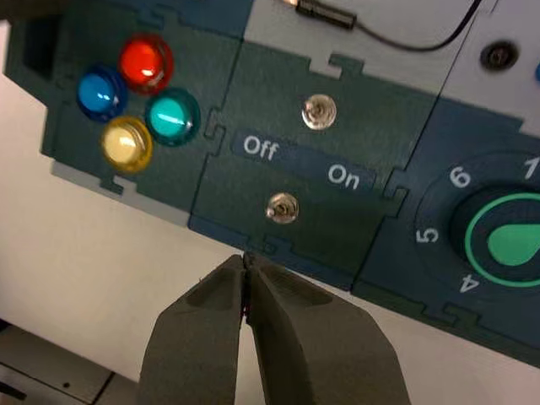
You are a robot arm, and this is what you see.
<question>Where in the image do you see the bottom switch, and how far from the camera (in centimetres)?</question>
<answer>(282, 207), 20 cm</answer>
